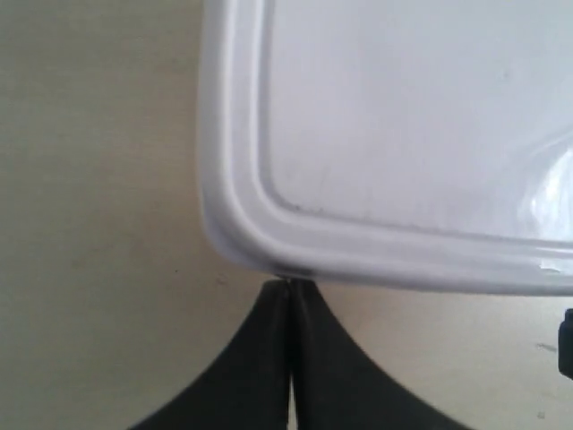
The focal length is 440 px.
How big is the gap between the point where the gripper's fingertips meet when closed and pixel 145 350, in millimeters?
69

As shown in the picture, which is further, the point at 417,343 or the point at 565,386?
the point at 565,386

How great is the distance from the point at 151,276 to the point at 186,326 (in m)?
0.023

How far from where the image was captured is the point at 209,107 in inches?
6.62

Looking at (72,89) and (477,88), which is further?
(477,88)

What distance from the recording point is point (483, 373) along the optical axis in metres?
0.206

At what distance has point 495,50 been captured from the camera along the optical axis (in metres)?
0.204

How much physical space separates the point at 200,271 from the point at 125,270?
0.087 feet

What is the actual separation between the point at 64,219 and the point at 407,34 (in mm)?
156

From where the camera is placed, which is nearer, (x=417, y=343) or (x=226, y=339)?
(x=226, y=339)

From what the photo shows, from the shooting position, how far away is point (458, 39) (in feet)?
0.651

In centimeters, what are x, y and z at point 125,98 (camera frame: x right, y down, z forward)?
(-5.9, -3.5, 16.3)

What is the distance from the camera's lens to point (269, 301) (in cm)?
10.1

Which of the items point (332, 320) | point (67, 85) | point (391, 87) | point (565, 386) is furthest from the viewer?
point (565, 386)

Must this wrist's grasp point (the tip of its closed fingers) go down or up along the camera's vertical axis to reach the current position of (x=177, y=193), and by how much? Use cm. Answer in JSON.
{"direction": "up", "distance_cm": 3.2}

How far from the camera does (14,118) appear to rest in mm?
151

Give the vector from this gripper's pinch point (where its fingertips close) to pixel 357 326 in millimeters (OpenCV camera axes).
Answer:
(29, 24, 67)

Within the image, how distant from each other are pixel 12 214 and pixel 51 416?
6.8 cm

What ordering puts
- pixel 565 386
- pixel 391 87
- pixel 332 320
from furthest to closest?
pixel 565 386, pixel 391 87, pixel 332 320

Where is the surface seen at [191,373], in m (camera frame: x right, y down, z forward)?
(-0.035, 0.066, 0.164)

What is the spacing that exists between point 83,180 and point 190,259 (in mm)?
47

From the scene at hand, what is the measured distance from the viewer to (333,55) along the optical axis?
0.182m

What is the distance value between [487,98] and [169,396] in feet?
0.594

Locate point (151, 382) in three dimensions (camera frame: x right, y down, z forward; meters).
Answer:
(-0.048, 0.067, 0.159)

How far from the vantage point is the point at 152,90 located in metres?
0.167

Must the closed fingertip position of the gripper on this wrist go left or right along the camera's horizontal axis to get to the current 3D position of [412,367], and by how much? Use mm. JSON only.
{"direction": "right", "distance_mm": 54}

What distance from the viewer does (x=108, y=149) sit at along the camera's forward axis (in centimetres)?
16.0
